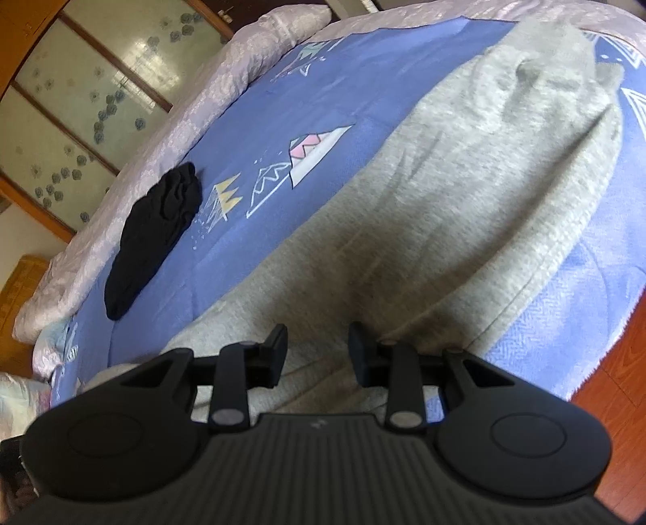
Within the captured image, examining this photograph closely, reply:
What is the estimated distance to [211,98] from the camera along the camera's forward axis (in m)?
0.708

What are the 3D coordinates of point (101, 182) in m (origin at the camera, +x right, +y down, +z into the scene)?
(-1.643, -0.607, 1.757)

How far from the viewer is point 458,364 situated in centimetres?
7.5

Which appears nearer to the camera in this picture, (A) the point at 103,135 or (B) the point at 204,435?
(B) the point at 204,435

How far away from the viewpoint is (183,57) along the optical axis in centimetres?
149.3

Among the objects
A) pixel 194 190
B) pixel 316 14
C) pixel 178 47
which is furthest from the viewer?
pixel 178 47

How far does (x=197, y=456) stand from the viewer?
0.142 feet

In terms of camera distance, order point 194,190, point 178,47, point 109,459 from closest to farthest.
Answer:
1. point 109,459
2. point 194,190
3. point 178,47

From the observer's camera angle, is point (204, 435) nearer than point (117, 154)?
Yes

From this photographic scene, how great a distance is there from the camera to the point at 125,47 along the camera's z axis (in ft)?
4.184

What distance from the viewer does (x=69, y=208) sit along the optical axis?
1.734 m

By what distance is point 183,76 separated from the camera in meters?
1.571

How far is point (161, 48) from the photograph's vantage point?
4.566ft

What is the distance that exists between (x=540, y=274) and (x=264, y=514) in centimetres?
10.9

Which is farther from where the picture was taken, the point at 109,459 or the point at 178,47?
the point at 178,47

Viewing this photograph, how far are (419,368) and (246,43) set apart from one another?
931 mm

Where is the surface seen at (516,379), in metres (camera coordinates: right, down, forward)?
(0.051, 0.030, 0.062)

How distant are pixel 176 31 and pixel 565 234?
2.228 meters

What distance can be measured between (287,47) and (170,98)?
1.395 meters

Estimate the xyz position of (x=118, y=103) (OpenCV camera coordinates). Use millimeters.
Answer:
(-1387, -1089, 1491)

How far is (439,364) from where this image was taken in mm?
83

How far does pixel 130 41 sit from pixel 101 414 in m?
2.270
